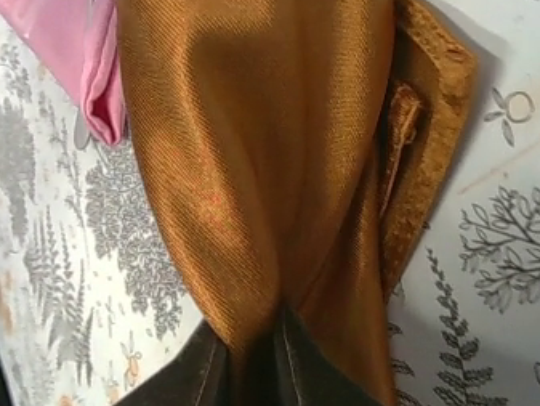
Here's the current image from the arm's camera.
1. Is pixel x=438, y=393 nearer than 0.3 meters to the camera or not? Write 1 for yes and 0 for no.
1
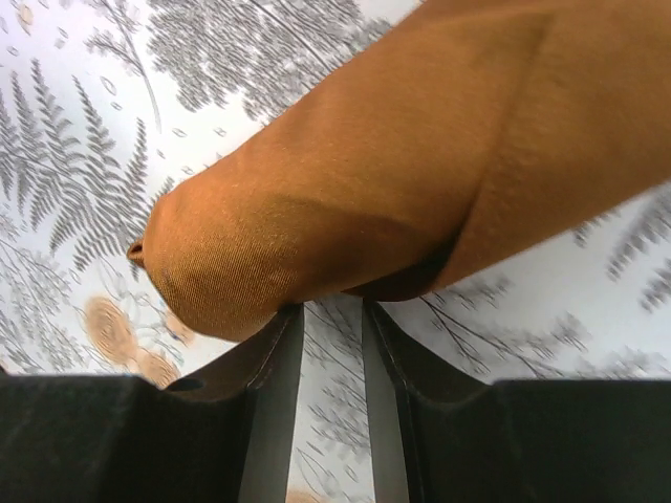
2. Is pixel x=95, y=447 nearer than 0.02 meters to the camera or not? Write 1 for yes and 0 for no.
0
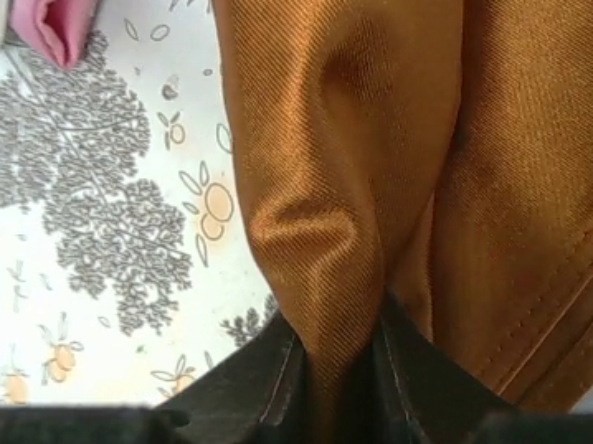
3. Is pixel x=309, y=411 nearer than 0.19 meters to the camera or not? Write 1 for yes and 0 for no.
1
